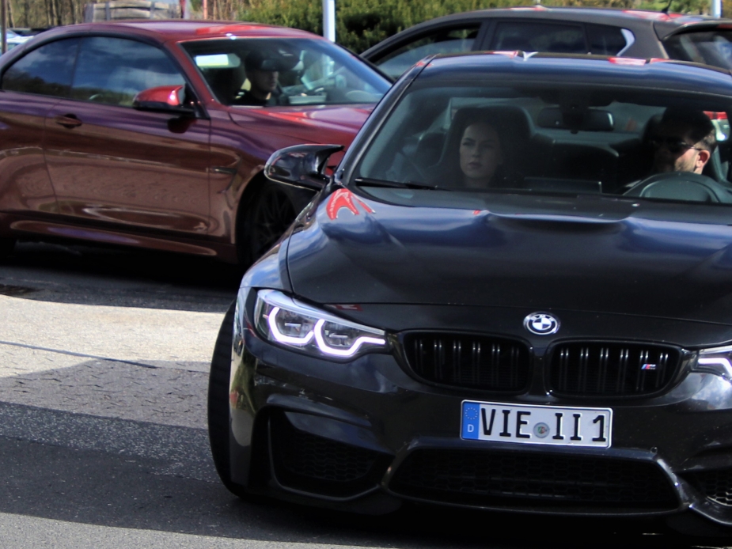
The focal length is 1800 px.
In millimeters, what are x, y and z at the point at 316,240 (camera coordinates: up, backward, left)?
(112, -5964, 163)

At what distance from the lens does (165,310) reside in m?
10.5

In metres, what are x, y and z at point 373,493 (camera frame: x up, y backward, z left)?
(-0.66, -5.46, -0.03)

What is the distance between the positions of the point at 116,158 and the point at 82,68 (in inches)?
31.1

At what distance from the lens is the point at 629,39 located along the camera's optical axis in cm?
1350

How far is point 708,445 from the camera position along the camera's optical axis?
523 cm

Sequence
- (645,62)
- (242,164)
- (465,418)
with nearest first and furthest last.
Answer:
(465,418)
(645,62)
(242,164)

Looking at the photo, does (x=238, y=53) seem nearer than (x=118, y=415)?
No

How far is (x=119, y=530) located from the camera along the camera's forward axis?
5807mm

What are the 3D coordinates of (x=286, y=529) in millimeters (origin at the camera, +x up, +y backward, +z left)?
(-815, -5838, 253)

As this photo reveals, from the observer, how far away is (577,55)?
7.93 meters

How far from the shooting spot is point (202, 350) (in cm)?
909

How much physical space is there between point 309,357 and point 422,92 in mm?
1832

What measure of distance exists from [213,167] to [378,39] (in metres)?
13.2

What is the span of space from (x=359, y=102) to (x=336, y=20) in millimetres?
11655

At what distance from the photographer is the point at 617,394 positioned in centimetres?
525

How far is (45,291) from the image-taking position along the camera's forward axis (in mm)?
11160

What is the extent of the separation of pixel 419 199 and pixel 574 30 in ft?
25.9

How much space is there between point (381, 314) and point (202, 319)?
15.8 feet

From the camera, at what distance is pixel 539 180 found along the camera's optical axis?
6.60 metres

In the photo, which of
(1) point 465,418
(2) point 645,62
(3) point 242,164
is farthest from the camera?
(3) point 242,164

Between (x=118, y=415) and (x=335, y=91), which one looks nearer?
(x=118, y=415)

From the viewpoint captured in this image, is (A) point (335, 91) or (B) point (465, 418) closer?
(B) point (465, 418)
